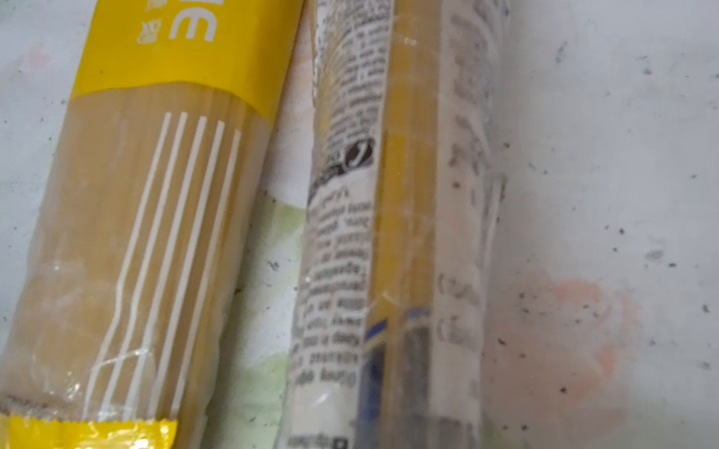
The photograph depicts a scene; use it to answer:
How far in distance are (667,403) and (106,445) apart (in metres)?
0.148

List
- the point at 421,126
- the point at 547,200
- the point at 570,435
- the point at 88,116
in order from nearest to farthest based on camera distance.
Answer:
1. the point at 421,126
2. the point at 570,435
3. the point at 547,200
4. the point at 88,116

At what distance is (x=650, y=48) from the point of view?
0.505 feet

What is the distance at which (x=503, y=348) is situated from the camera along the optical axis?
0.127 metres

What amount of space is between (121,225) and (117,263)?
12 millimetres

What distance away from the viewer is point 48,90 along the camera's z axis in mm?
223

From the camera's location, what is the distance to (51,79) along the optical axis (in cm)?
22.5

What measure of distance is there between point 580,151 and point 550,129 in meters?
0.012

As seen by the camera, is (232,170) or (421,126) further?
(232,170)

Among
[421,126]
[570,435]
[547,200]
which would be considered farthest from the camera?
[547,200]

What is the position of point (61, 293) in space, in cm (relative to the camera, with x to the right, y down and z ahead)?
(-8.7, 2.0, 13.3)

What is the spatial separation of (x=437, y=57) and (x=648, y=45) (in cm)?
9.6

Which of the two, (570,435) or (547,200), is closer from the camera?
(570,435)

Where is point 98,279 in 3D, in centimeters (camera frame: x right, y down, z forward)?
(-7.5, 1.6, 13.1)

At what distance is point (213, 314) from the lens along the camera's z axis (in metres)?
0.134

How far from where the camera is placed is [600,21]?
163mm

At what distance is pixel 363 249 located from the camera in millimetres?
79

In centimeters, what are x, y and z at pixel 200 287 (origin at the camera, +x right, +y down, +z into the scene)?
(-4.6, 1.8, 13.2)

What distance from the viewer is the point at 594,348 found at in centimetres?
12.1

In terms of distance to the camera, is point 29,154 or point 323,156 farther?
point 29,154

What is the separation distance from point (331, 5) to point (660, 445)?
13.5cm

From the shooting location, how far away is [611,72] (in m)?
0.154

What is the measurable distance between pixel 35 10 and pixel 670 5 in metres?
0.277
